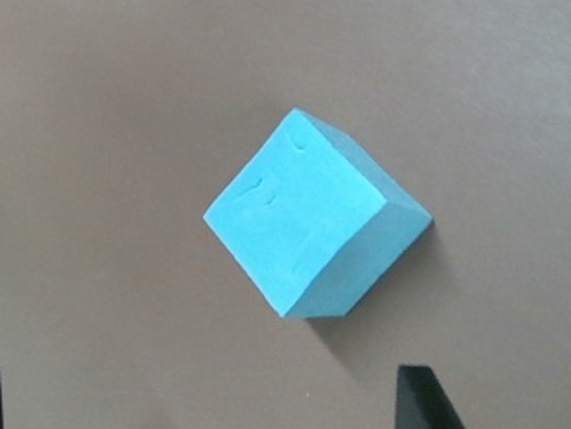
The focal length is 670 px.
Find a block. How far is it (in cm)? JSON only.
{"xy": [311, 217], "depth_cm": 26.7}
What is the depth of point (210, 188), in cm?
36.4
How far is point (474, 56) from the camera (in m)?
0.304
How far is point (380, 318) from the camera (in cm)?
30.2
